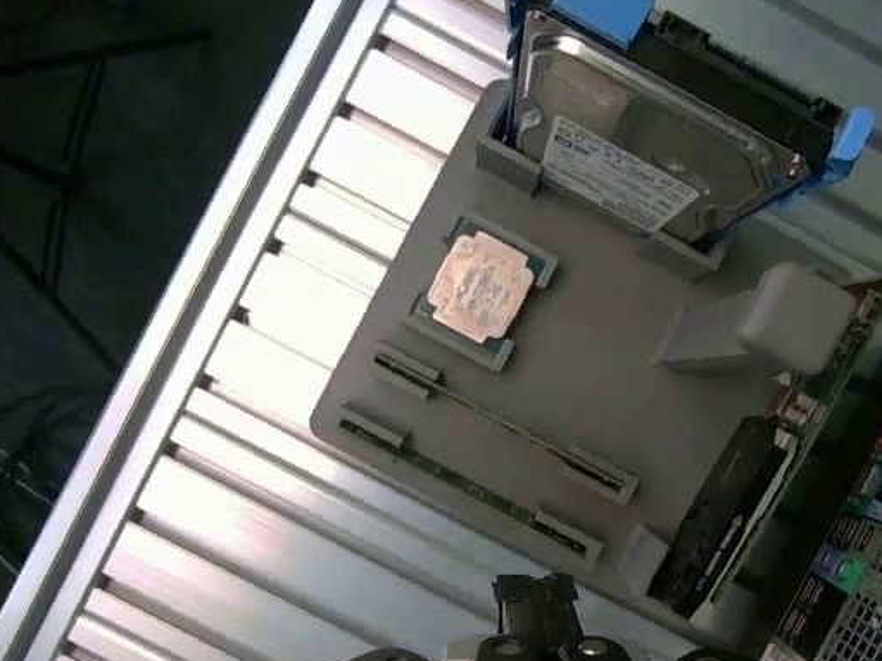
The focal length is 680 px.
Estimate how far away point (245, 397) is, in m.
0.358
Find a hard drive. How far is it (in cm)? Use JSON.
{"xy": [665, 130], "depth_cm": 22.2}
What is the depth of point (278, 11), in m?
1.152
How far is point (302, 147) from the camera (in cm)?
35.2
